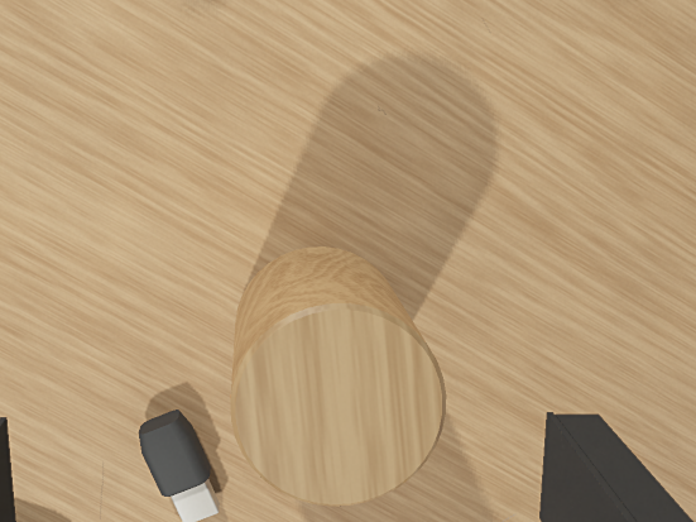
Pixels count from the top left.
Required end-effector translation to the surface at <388, 42>?
[1] right: 3.2 cm, down: 7.4 cm and forward: 10.2 cm
[2] right: 3.2 cm, up: 7.4 cm and forward: 10.2 cm
[3] left: 3.2 cm, down: 7.4 cm and forward: 10.2 cm
[4] left: 3.2 cm, up: 7.4 cm and forward: 10.2 cm
[2]
The cylinder located at <331, 381>: left or right of the hand?
[1] right
[2] left
[1]
What is the forward (approach-axis) distance from the jaw tips to the plug located at <178, 465>?
[1] 8.6 cm
[2] 2.5 cm
[3] 4.6 cm
[1]
Report fingertip-to-surface at <522, 376> range.
[1] 7.7 cm
[2] 12.9 cm
[2]
From this vantage point, how far off is the cylinder located at <331, 381>?
[1] 18.1 cm
[2] 26.1 cm
[1]
Compute the lateral displacement of the plug located at <178, 465> from the center of the fingertips.
[1] left: 2.9 cm
[2] right: 2.9 cm
[1]
